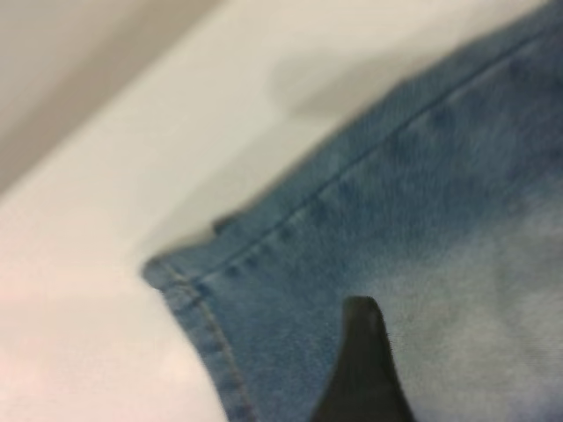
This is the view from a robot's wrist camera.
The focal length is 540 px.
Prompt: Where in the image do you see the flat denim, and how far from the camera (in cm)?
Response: <422, 221>, 27 centimeters

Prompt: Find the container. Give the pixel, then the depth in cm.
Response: The camera can't see the container from here.

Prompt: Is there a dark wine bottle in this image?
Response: No.

